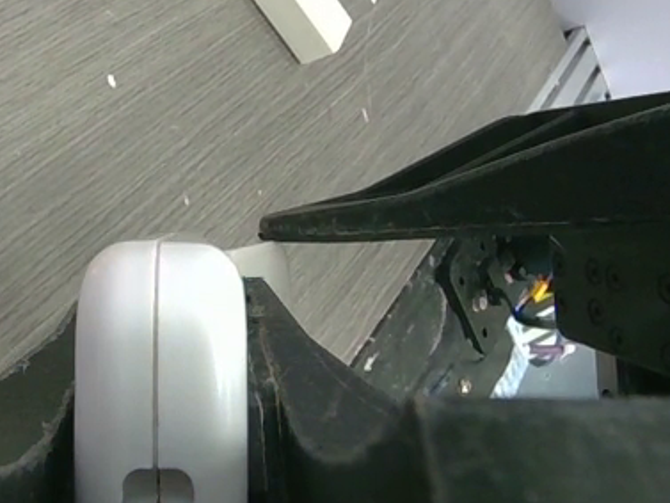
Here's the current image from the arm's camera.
> Give me the depth of the point at (523, 359). Use millimeters.
574 millimeters
> distance camera the point at (130, 87)
Use millimeters.
315 millimeters
> From where this photo was taken, how far away is the point at (562, 454), in millimeters?
37 millimeters
> What distance separates the point at (441, 226) from the point at (523, 359), in millimeters?
426 millimeters
> For the point at (103, 471) and the point at (354, 61), whose distance to the camera is larger?
The point at (354, 61)
> Quick one: depth of the point at (370, 80), in millimeters?
469 millimeters
> So how far away from us is the point at (441, 226) in this picture, in millimeters?
169 millimeters
> Checking: how far is the point at (130, 87) from the point at (354, 61), in millimeters?
178 millimeters
